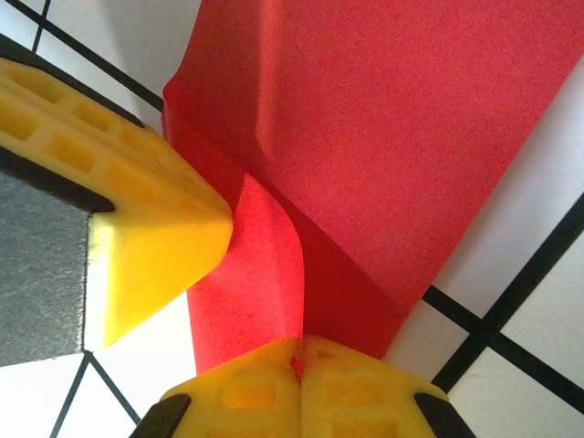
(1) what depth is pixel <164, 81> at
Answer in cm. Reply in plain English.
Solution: In camera coordinates, pixel <164, 81> has a depth of 11.8 centimetres.
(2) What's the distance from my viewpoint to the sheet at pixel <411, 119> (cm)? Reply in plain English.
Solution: The sheet at pixel <411, 119> sits 7.9 centimetres from the camera.
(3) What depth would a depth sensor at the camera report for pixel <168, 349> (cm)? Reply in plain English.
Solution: Pixel <168, 349> is at a depth of 12.0 centimetres.
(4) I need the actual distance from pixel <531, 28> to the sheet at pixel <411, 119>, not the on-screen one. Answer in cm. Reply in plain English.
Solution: The straight-line distance between pixel <531, 28> and the sheet at pixel <411, 119> is 2.7 centimetres.
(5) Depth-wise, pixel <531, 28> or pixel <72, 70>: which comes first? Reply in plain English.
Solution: Between pixel <531, 28> and pixel <72, 70>, the one closer to the camera is pixel <531, 28>.
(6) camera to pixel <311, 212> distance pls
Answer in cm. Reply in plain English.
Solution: Seen from the camera, pixel <311, 212> lies at a depth of 9.1 centimetres.
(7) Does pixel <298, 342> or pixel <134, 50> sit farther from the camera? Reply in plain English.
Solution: When pixel <298, 342> and pixel <134, 50> are compared by camera distance, the farther is pixel <134, 50>.
